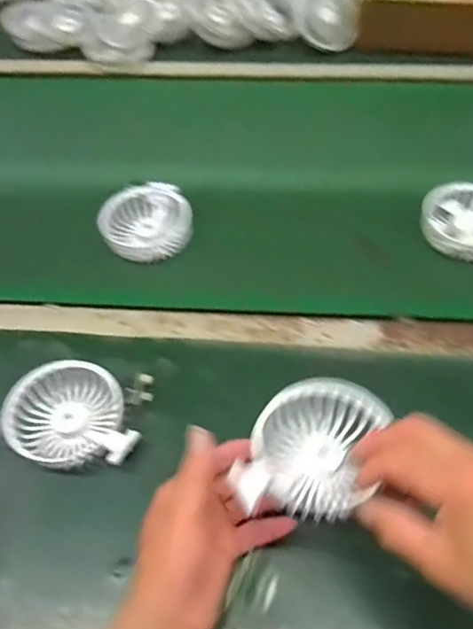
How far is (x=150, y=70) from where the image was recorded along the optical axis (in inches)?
31.74

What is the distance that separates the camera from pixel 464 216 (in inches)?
23.50

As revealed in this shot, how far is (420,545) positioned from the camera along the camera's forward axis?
0.961ft

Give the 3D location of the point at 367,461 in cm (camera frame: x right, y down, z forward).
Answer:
(7.9, 8.9, 33.1)

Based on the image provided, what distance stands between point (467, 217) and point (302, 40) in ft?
1.359

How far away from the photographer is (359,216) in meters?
0.615

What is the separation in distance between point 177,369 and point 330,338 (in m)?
0.145

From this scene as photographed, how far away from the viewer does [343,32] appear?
0.822 meters

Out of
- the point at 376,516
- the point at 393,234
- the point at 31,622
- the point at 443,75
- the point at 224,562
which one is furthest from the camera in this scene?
the point at 443,75

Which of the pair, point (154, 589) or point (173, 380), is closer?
point (154, 589)

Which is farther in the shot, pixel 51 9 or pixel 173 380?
pixel 51 9

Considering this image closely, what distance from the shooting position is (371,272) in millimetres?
602

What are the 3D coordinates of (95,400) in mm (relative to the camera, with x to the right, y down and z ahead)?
(-123, 76, 497)

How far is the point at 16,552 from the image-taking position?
43.1 cm

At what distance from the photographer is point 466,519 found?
0.913 feet

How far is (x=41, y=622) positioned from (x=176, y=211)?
408 mm

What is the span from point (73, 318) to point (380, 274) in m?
0.319

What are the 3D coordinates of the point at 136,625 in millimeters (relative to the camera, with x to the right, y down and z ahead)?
(-61, 192, 339)

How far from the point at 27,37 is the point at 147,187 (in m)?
0.378

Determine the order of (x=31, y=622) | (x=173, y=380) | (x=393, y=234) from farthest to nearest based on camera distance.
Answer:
1. (x=393, y=234)
2. (x=173, y=380)
3. (x=31, y=622)

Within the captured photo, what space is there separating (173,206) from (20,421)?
27.9 centimetres

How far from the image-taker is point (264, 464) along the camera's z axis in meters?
0.348

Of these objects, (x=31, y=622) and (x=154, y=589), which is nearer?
(x=154, y=589)
